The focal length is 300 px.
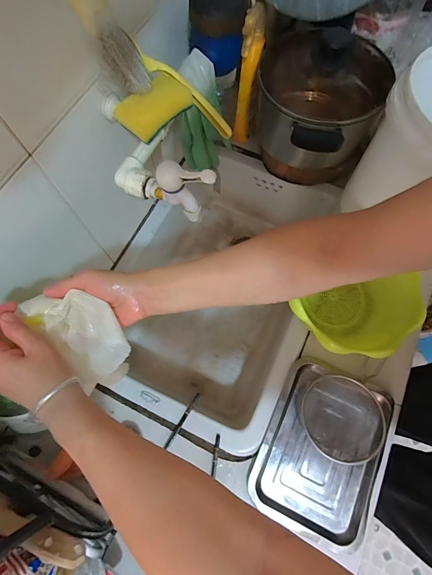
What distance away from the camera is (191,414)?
0.521 meters

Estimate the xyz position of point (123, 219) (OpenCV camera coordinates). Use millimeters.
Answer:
(-180, -134, 594)

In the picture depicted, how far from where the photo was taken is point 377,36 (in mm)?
582

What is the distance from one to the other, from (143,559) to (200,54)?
1.907ft

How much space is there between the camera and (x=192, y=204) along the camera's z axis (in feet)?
1.285

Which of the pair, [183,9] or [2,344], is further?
[183,9]

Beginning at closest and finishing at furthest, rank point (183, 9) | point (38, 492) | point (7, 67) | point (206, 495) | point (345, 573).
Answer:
1. point (345, 573)
2. point (206, 495)
3. point (7, 67)
4. point (38, 492)
5. point (183, 9)

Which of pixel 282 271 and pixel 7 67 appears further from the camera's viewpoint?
pixel 7 67

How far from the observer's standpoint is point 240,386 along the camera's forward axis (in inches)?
27.92

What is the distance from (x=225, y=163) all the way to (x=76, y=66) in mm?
400

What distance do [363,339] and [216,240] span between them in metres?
0.463

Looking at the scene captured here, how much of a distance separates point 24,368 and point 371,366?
520mm

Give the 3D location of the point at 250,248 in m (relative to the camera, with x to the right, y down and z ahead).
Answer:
(0.037, -0.042, 0.328)

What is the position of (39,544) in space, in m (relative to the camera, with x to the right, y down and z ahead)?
(-0.197, 0.288, 0.340)

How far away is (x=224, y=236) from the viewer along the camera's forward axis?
2.796 feet

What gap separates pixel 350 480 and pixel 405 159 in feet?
1.670

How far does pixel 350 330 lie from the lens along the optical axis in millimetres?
567

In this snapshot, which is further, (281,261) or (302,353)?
(302,353)

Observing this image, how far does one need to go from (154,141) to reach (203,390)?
524 millimetres

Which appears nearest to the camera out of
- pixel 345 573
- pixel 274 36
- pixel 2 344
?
pixel 345 573

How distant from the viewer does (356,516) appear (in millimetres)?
475

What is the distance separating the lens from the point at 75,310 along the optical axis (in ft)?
1.188

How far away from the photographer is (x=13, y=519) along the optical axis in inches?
14.11
